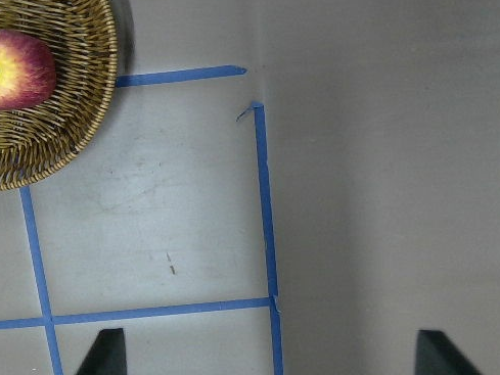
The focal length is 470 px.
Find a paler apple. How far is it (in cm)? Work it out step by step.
Pixel: (8, 64)
Edges: (8, 30), (8, 108)
Apparent size = 108 − 30 = 78 px
True size ≈ 6.4 cm
Depth = focal length × true size ÷ apparent size = 470 × 6.4 ÷ 78 = 38.6 cm
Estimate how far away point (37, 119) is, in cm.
45.7
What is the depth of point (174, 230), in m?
0.48
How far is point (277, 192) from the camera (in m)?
0.47
